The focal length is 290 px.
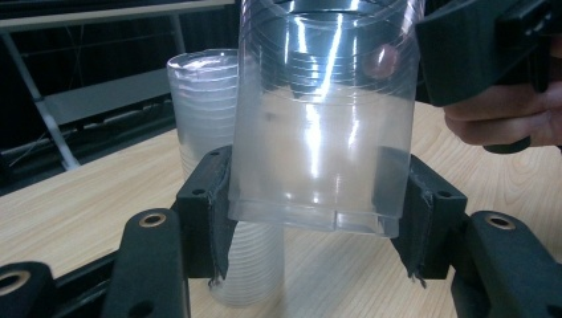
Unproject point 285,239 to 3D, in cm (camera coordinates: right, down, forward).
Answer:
(0.4, 7.9, 28.6)

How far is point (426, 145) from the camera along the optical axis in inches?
17.11

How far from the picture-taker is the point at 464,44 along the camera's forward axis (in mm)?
68

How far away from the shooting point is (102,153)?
5.318ft

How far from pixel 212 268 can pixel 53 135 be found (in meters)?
1.689

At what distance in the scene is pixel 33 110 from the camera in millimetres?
1680

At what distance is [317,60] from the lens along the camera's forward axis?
0.249 ft

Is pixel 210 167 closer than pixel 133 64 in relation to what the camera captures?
Yes

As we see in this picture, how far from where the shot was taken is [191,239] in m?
0.076

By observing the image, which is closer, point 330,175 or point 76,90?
point 330,175

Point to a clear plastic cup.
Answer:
(321, 133)

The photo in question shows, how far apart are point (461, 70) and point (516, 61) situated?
0.024 metres

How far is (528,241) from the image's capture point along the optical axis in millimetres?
62

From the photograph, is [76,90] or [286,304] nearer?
[286,304]

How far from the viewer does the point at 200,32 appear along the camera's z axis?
2.203 metres

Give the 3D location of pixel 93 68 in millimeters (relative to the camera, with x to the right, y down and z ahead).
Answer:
(-1103, -536, 1678)

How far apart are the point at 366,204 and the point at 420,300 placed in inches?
7.85

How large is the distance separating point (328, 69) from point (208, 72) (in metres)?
0.090
